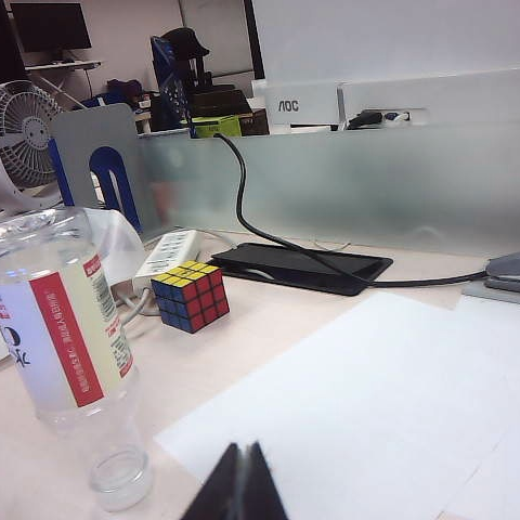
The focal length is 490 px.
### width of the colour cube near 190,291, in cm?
roughly 7.8 centimetres

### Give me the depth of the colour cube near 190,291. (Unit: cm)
roughly 53.7 centimetres

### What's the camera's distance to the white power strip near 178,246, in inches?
roughly 28.1 inches

